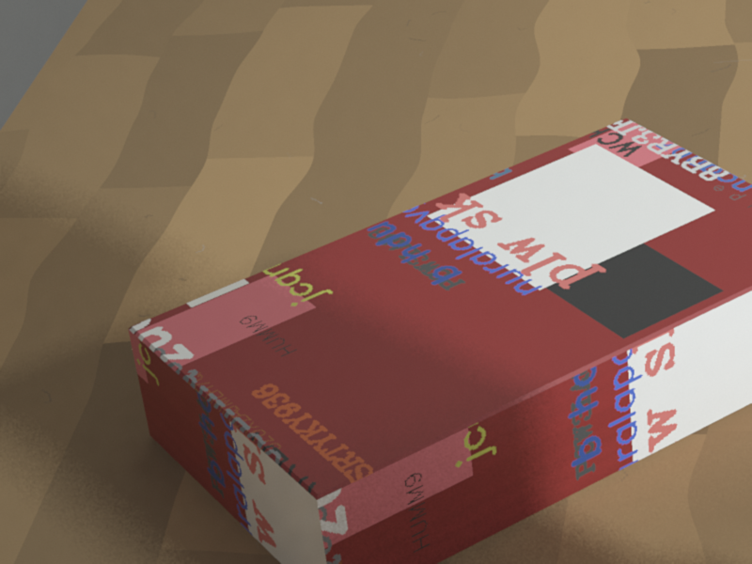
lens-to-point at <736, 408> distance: 524 mm
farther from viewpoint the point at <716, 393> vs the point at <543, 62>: the point at <543, 62>
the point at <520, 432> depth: 483 mm
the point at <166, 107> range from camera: 709 mm
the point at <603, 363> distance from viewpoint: 490 mm
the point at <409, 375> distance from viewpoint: 492 mm
